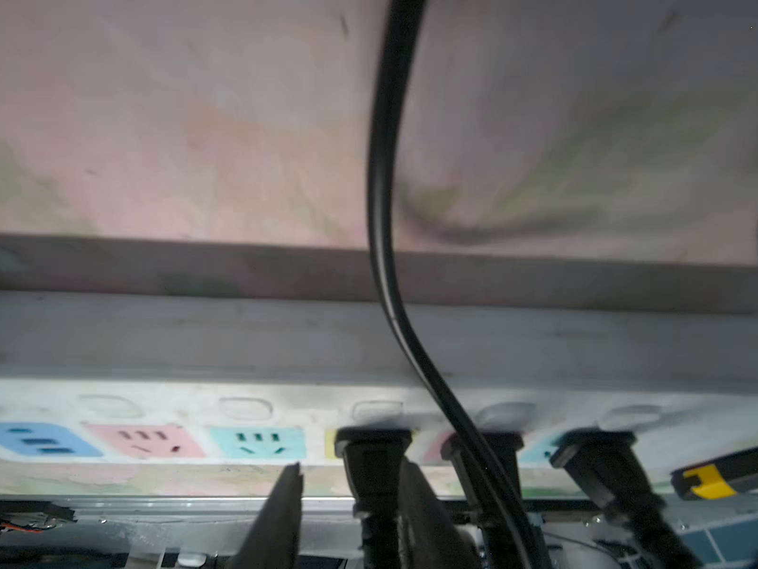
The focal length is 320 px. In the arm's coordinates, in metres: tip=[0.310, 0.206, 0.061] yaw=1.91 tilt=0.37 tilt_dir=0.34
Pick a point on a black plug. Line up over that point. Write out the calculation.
Black plug: at (371, 449)
Spot straight below the gripper: (343, 422)
Offset right in the picture ≈ 0.010 m
Offset up in the picture ≈ -0.011 m
Picture right, in the arm's axes = (cos(yaw), sin(yaw)) = (cos(1.91), sin(1.91)) = (-0.333, 0.943)
Picture up, in the arm's axes = (-sin(yaw), cos(yaw)) = (-0.943, -0.333)
Move = offset right × picture right + offset up × picture up = 0.010 × (-0.333, 0.943) + (-0.011) × (-0.943, -0.333) = (0.007, 0.013) m
Target = tip + move = (0.310, 0.206) + (0.007, 0.013) = (0.317, 0.219) m
Length of the move = √(0.007² + 0.013²) = 0.015 m
Lined up before moving (within 0.02 m)? 0.015 < 0.02, so yes
